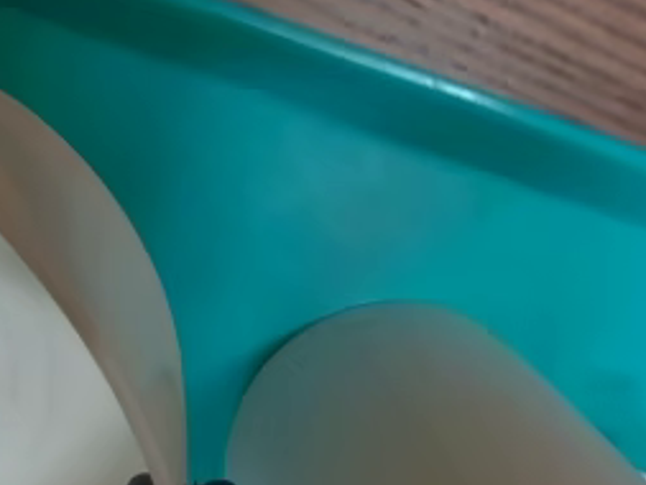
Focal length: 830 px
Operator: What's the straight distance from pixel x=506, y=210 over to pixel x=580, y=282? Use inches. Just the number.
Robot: 0.9
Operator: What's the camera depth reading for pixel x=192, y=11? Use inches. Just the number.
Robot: 6.3
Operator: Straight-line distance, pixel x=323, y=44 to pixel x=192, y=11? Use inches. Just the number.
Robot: 1.0
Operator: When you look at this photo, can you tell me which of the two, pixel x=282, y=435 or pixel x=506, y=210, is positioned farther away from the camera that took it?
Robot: pixel x=506, y=210
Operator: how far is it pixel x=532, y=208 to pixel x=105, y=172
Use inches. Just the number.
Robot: 3.7
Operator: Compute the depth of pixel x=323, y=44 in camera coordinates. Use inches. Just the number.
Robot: 6.5
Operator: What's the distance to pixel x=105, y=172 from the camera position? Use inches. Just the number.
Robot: 6.7
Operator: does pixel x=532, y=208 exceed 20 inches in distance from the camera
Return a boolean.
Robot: False
